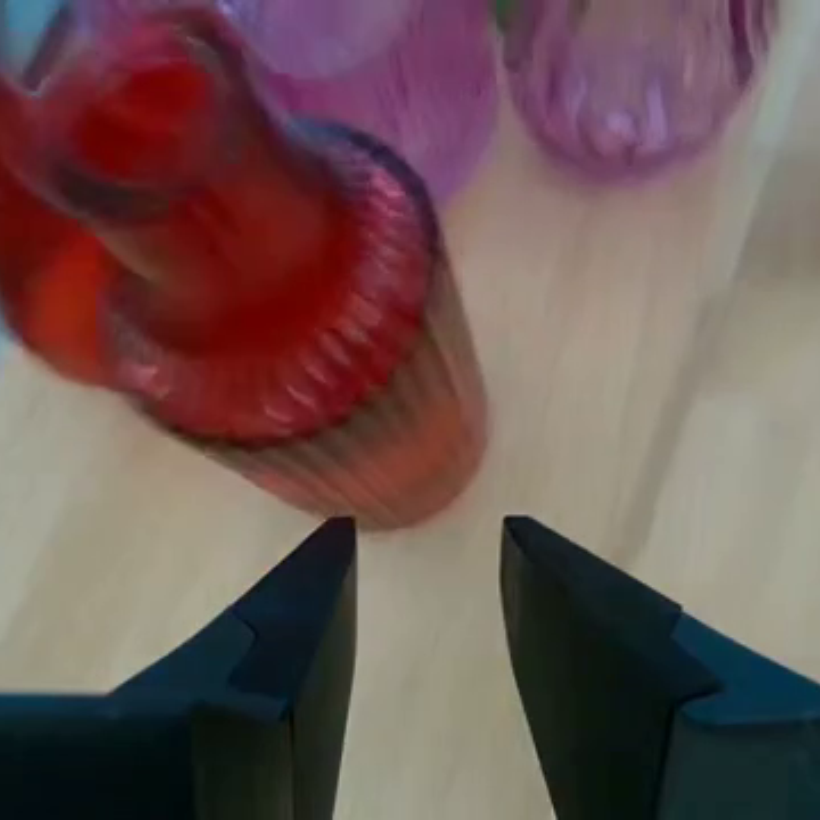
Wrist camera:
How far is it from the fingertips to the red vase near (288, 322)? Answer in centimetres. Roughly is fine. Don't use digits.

Four centimetres

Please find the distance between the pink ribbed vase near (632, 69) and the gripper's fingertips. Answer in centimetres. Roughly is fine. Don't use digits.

Twelve centimetres

